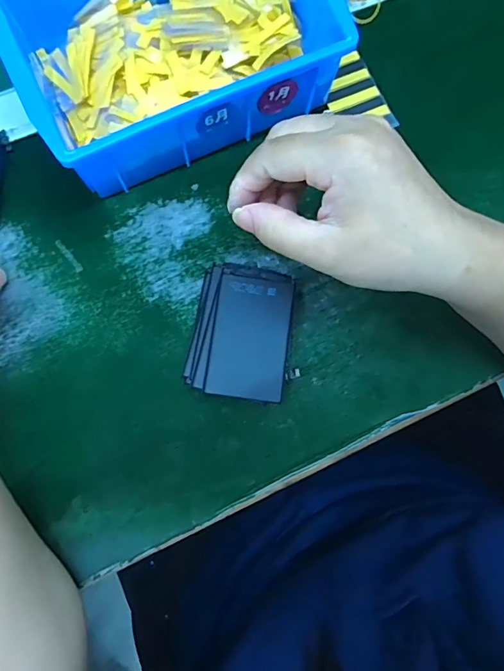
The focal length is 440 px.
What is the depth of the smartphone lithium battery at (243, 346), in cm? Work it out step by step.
Edge pixels: (260, 277), (241, 398)
Real span ~ 7.6 cm
Span in the image = sqrt((260 - 241)**2 + (398 - 277)**2) = 122 px
Distance from the camera = focal length * real span / span in the image = 440 * 7.6 / 122 = 27.4 cm
